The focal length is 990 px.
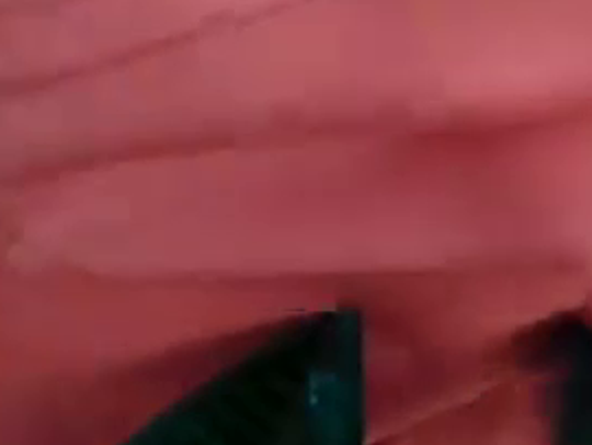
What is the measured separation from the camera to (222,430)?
10.9cm

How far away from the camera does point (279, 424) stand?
0.110m

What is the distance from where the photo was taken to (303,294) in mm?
134

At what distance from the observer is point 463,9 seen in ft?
0.380
